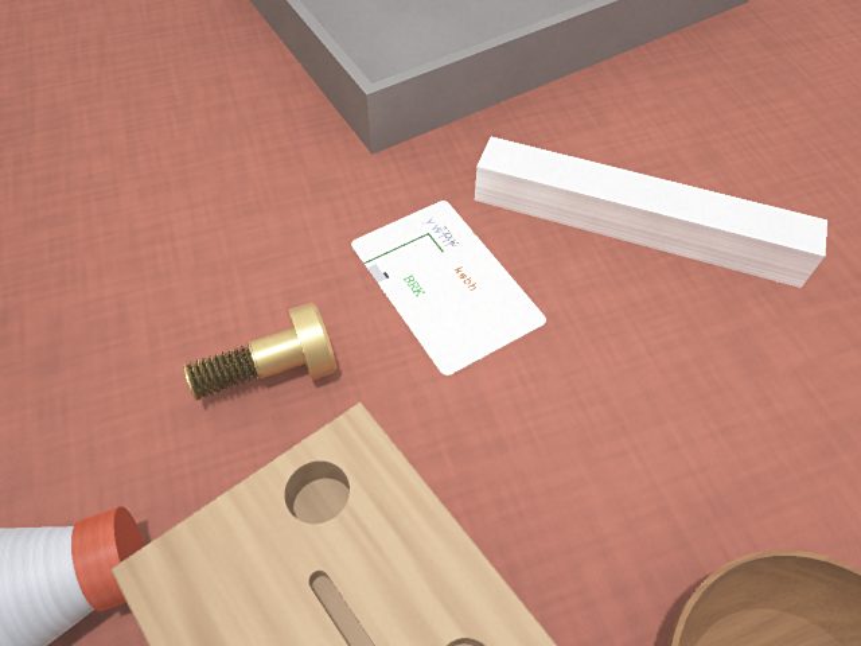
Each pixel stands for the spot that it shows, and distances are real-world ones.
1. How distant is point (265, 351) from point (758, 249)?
22cm.
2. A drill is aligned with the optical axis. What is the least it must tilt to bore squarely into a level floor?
34°.
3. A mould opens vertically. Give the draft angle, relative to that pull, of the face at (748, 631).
90°.
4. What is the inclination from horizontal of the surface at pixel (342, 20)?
0°.
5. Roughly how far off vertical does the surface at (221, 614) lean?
90°.
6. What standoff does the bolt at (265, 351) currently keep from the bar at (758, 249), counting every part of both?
10cm.
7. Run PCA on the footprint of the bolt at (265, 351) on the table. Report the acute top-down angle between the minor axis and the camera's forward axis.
23°.
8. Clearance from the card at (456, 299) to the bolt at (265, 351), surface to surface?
3cm.
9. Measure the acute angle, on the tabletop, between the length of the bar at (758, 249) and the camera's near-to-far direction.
70°.
